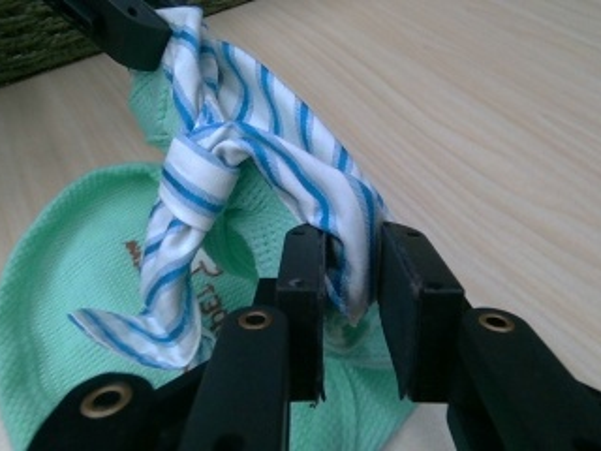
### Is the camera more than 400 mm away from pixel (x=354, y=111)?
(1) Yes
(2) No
2

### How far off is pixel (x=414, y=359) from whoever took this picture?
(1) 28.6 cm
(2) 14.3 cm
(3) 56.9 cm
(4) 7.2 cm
4

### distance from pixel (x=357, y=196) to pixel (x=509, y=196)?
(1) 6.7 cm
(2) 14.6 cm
2

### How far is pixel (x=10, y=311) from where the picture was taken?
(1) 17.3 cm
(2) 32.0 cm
1

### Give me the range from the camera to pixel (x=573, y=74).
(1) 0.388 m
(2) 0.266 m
2

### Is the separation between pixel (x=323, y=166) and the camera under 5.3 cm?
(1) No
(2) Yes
1

